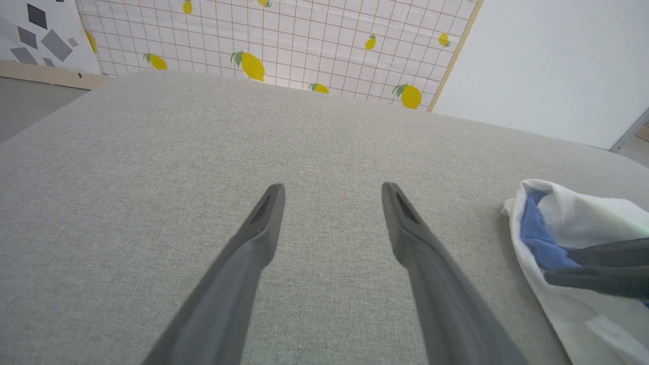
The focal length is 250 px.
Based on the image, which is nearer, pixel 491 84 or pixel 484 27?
pixel 484 27

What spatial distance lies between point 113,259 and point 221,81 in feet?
1.07

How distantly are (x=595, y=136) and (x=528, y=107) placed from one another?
0.48 meters

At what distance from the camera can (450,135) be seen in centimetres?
37.4

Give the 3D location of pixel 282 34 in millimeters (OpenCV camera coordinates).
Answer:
(-138, -467, 820)

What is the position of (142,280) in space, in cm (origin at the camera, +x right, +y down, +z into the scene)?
(-11.7, 6.8, 15.6)

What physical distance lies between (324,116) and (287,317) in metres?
0.27

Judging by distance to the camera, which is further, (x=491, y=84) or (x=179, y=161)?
(x=491, y=84)

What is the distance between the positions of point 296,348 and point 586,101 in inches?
64.15

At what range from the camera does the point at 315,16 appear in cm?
78.3

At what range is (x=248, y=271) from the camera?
76 millimetres

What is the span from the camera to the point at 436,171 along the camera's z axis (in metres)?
0.29

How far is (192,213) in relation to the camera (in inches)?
7.83

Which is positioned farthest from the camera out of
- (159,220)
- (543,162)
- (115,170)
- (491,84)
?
(491,84)

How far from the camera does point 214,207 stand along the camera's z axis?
207mm

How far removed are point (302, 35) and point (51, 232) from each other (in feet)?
2.74

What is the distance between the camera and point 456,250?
21.2 cm

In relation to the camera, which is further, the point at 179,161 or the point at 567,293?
the point at 179,161

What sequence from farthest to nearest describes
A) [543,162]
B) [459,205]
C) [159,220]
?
[543,162] > [459,205] > [159,220]

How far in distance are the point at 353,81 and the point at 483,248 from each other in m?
0.81

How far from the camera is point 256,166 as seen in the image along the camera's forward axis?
0.25 m

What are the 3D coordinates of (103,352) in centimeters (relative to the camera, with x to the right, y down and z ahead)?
(-11.8, 9.6, 12.5)

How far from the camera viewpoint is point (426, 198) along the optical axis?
254mm
